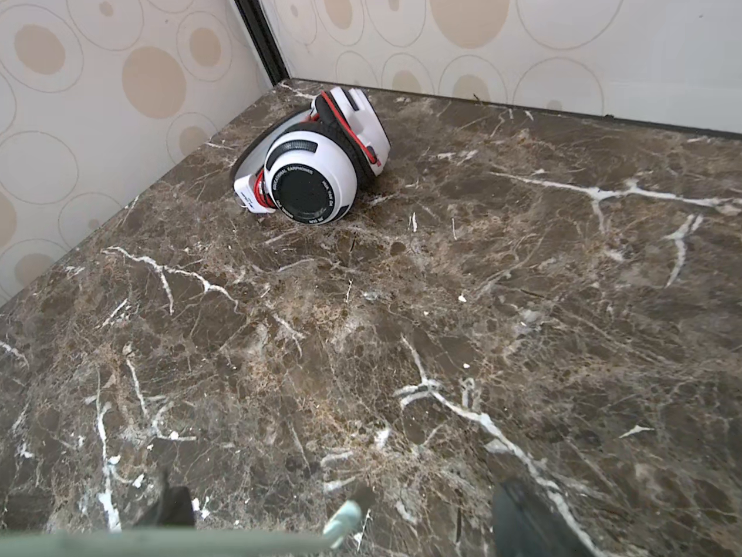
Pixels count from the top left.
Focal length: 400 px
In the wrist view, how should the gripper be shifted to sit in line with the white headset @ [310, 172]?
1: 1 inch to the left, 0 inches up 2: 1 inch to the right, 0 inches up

1: 1 inch to the left, 0 inches up

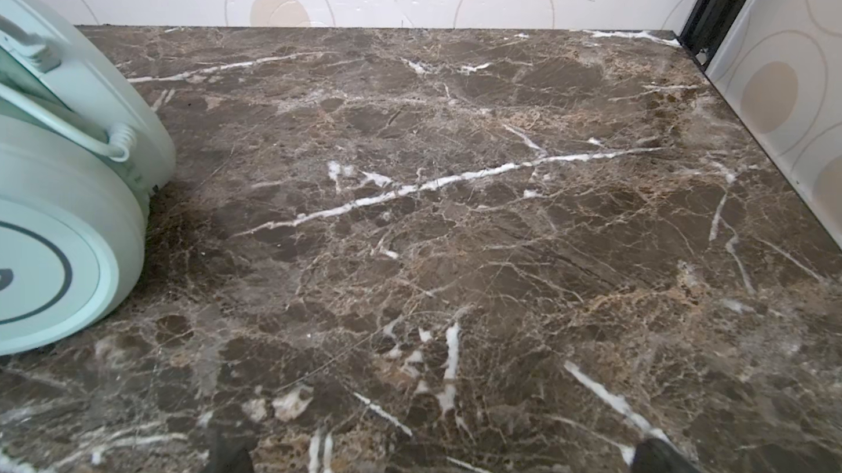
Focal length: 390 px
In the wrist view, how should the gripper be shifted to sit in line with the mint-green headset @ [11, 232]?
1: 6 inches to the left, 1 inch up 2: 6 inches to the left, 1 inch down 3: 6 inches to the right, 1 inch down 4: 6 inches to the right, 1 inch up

1: 6 inches to the left, 1 inch up

